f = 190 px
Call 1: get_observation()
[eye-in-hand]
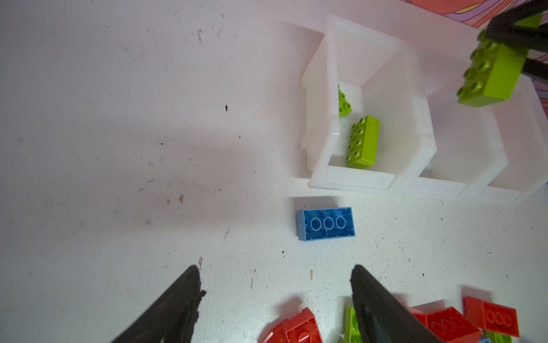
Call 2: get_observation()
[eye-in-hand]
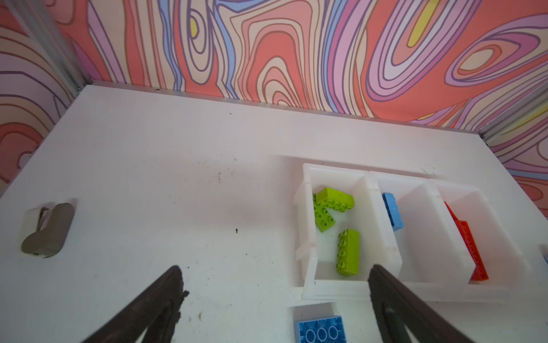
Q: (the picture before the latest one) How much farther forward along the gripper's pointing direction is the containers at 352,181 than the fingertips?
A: Something like 130mm.
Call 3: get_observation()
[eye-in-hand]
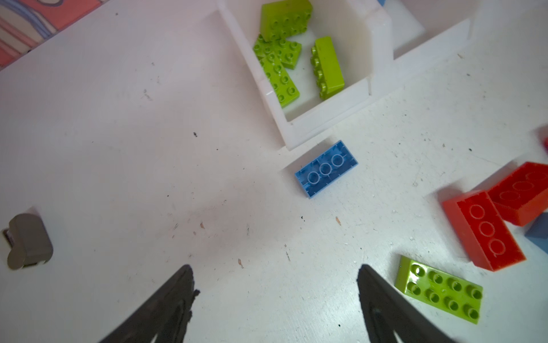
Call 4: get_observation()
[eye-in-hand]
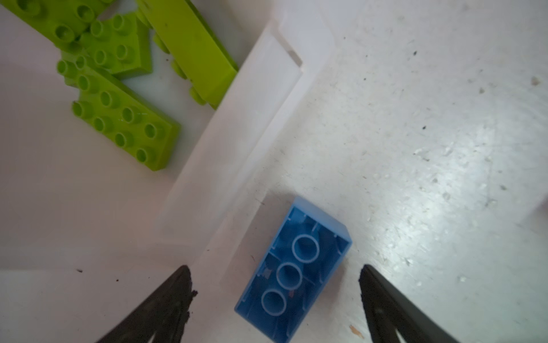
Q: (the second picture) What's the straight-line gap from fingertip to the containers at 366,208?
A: About 274mm from the containers at 366,208.
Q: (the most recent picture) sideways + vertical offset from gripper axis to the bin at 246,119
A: I'd say 11mm left and 69mm up.
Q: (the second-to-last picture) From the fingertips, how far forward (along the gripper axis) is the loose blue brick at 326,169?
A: Looks like 133mm.
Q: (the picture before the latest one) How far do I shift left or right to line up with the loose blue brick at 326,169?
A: It comes to 60mm right.
